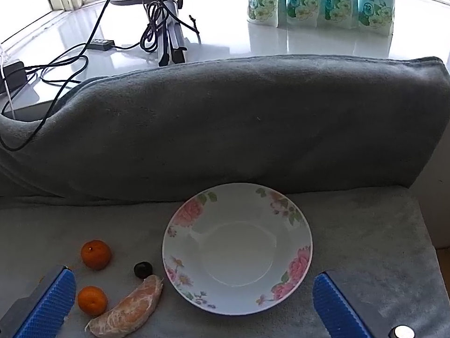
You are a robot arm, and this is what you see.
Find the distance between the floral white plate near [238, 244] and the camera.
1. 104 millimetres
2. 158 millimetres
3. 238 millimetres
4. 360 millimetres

4.

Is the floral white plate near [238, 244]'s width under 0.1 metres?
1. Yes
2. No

2.

